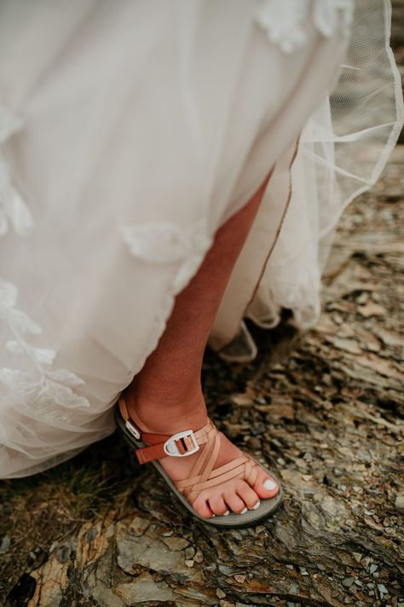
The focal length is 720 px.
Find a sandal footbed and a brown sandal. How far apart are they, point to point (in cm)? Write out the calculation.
Sandal footbed: at (217, 519), depth ≈ 79.8 cm
Brown sandal: at (200, 466), depth ≈ 81.8 cm
Offset in the image plane ≈ 5.7 cm
Depth offset = 81.8 − 79.8 = 2.0 cm
Total distance = √(offset in the image plane² + depth offset²) = √(5.7² + 2.0²) = 6.0 cm
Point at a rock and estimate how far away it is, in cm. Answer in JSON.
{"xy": [147, 552], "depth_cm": 80.0}
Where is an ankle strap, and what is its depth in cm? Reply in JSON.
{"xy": [166, 440], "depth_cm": 80.6}
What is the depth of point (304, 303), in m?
0.961
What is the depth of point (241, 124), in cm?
59.0
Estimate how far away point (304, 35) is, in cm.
58.5
